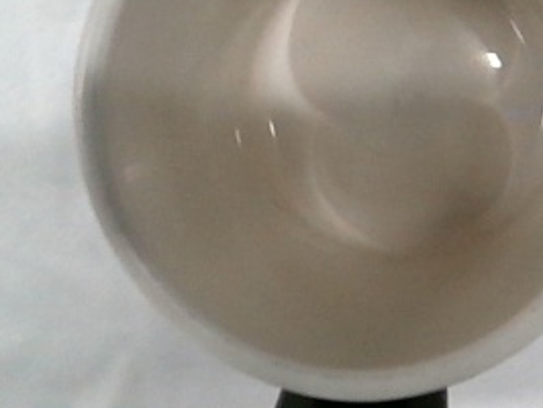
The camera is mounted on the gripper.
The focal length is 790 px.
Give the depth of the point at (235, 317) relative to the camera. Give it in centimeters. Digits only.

15

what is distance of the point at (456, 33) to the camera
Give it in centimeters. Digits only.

19

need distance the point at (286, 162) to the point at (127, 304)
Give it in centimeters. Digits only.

20

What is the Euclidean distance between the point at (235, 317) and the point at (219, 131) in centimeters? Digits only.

5

